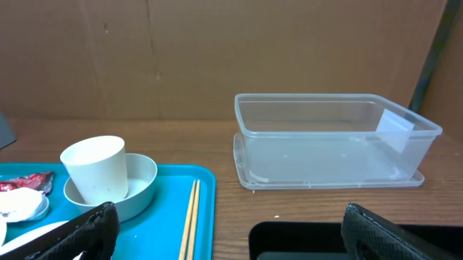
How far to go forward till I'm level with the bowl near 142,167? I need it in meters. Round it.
approx. 0.25 m
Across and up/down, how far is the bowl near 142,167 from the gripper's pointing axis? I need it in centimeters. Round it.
left by 14 cm; down by 14 cm
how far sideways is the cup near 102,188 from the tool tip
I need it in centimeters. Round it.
left by 17 cm
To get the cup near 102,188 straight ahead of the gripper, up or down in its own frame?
down
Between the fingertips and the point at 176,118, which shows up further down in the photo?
the fingertips
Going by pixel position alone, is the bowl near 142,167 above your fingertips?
yes
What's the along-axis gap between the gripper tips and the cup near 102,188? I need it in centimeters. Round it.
approx. 17 cm
